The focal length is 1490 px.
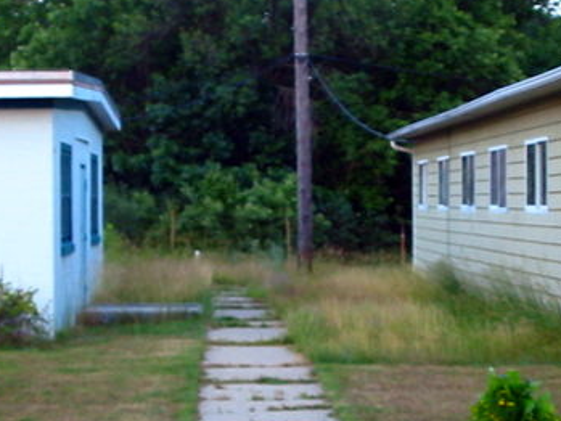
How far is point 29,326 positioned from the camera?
55.2 feet

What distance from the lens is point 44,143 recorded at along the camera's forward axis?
1688 centimetres

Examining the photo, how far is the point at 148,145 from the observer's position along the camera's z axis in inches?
1437

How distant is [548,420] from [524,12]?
122 feet

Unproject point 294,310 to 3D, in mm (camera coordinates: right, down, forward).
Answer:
(194, 1343, 19900)

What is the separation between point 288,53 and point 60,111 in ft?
63.5

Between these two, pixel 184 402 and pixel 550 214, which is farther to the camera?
pixel 550 214

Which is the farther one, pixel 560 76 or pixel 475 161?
pixel 475 161

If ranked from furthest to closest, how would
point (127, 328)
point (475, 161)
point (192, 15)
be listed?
point (192, 15) > point (475, 161) > point (127, 328)

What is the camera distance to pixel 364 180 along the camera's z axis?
1491 inches

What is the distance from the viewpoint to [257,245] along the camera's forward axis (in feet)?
108

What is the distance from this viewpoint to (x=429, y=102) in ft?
124

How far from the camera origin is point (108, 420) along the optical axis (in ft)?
37.4

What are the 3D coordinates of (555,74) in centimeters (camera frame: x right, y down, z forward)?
(284, -140, 1535)

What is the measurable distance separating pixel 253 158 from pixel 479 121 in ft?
51.1

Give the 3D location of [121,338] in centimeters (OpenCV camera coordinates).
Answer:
(-191, 153, 1788)

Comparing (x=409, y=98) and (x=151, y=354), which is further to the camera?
(x=409, y=98)

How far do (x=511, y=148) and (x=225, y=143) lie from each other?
17.7 m

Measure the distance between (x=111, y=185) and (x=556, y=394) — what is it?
78.7ft

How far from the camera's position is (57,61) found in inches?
1491

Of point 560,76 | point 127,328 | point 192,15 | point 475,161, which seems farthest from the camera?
point 192,15

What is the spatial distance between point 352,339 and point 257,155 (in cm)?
2103

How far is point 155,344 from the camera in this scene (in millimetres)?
17041
